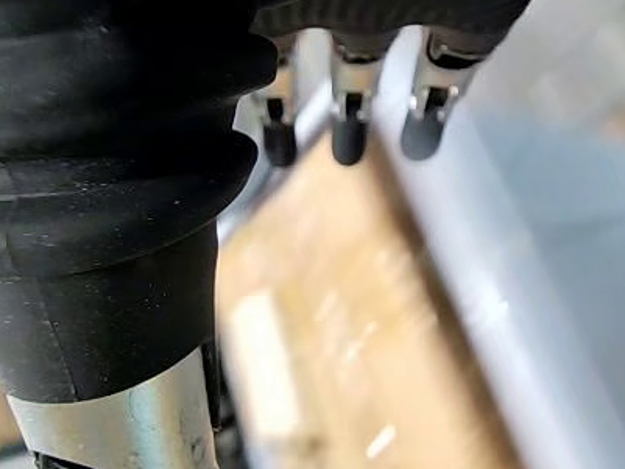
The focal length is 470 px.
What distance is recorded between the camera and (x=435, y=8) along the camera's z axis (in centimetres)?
8.9

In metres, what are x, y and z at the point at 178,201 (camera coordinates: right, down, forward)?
(-0.016, -0.004, 0.058)

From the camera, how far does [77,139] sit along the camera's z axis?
0.163 feet

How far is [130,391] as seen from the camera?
7.1 centimetres

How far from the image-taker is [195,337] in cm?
7.6

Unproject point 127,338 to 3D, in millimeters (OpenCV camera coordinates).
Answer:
(-26, 15, 66)

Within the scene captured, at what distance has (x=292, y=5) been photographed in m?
0.085

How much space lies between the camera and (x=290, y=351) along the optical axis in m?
0.415

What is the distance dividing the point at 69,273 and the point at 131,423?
0.030 m

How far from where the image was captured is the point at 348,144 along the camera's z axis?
168 millimetres

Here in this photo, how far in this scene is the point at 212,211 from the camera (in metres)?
0.063

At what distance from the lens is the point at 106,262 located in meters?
0.057

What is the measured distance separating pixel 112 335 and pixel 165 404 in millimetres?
19

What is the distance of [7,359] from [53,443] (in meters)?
0.017

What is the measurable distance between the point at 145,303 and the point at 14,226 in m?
0.020

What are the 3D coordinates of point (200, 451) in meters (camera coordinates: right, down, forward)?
(-0.020, 0.040, 0.087)

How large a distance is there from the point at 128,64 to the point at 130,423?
5.4cm
